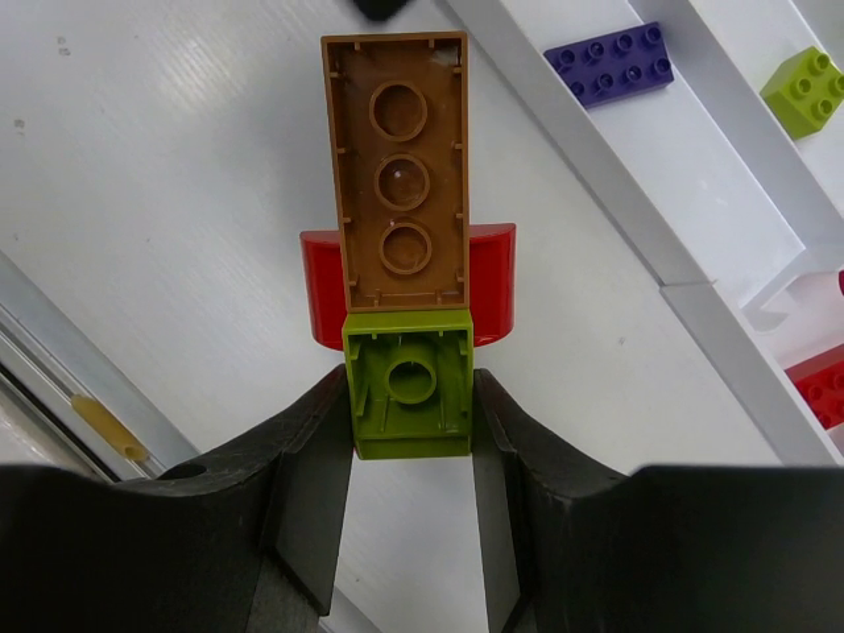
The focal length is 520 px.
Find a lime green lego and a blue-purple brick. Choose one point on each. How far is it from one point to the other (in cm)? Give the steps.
Lime green lego: pixel (409, 359), depth ≈ 12.4 cm
Blue-purple brick: pixel (620, 65), depth ≈ 26.1 cm
Offset across the image ≈ 17.0 cm
Depth offset = 26.1 − 12.4 = 13.7 cm
Straight-line distance = √(offset across the image² + depth offset²) = √(17.0² + 13.7²) = 21.8 cm
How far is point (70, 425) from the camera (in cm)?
25.1
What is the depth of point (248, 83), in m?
0.246
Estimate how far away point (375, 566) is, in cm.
26.1
